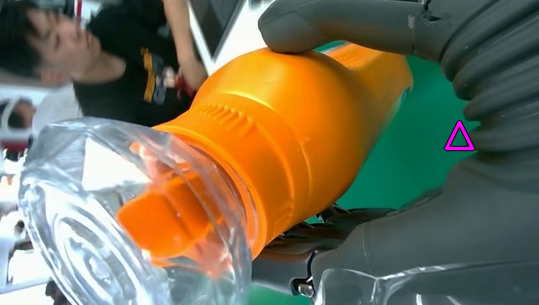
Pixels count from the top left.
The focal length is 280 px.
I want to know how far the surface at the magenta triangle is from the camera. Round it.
13 inches

